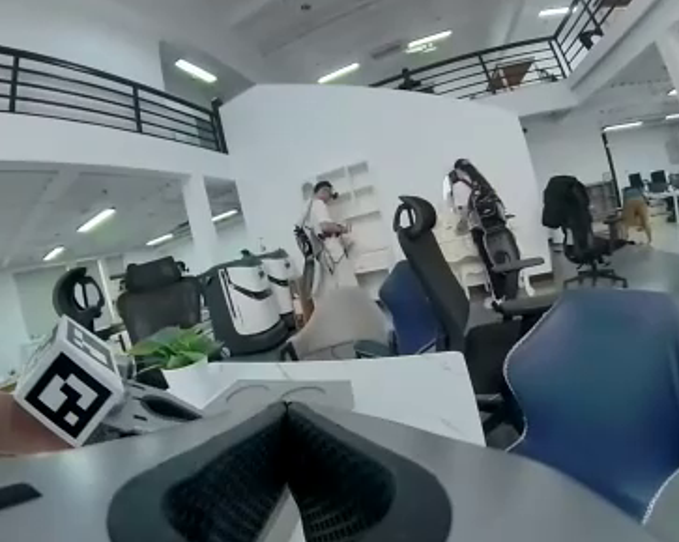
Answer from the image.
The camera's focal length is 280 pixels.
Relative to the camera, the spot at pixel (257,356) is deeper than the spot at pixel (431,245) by 161 centimetres.
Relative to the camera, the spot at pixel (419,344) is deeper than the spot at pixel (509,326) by 22 centimetres.
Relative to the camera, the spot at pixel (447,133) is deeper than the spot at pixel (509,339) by 193 centimetres.
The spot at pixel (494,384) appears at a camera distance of 98 centimetres.
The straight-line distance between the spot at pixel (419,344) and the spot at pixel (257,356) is 194 centimetres.
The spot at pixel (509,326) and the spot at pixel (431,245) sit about 55 centimetres from each other.
